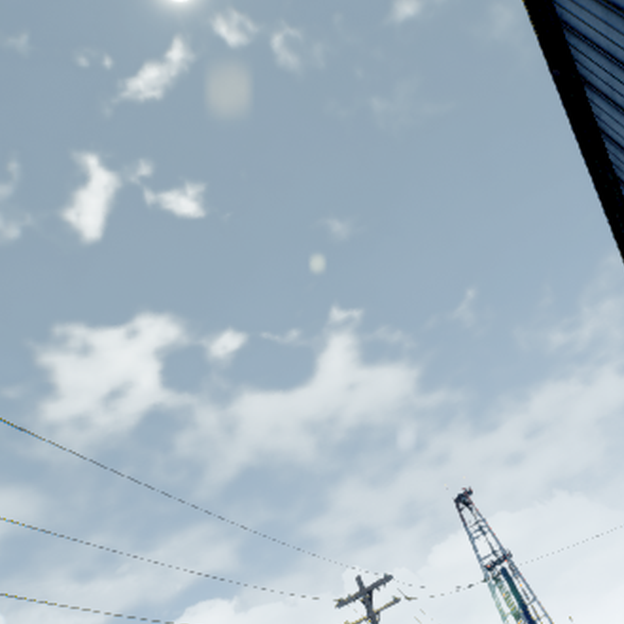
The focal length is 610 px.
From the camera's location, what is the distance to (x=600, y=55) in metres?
13.3

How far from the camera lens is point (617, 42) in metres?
12.4

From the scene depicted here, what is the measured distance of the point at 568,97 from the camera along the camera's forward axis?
50.5ft

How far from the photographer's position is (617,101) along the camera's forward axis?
13604 millimetres

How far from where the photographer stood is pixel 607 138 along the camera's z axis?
15.0 metres
